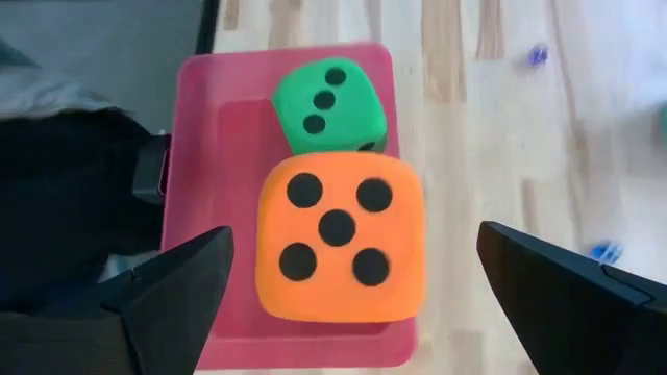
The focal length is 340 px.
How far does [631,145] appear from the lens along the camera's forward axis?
318 mm

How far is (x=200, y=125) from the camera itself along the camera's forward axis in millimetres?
327

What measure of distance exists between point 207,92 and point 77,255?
1.347 feet

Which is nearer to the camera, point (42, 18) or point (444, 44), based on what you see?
point (444, 44)

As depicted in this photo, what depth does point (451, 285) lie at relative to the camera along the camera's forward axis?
0.976 ft

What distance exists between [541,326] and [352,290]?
0.081 metres

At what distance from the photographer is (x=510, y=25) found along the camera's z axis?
1.182ft

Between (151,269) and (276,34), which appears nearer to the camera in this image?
(151,269)

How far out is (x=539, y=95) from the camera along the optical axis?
1.107 ft

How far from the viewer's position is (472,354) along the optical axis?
28.2 cm

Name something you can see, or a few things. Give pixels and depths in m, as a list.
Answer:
- orange die [339, 236]: 0.154 m
- pink tray [223, 124]: 0.351 m

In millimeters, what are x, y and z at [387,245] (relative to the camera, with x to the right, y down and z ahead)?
(25, 27, 153)

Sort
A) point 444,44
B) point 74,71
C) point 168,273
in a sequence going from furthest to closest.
point 74,71 → point 444,44 → point 168,273

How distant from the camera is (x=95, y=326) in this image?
53mm

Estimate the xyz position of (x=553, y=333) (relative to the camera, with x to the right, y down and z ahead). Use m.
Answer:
(0.051, 0.034, 0.077)

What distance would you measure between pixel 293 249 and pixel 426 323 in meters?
0.192

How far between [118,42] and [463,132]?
1543 mm

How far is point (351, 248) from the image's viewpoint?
153mm
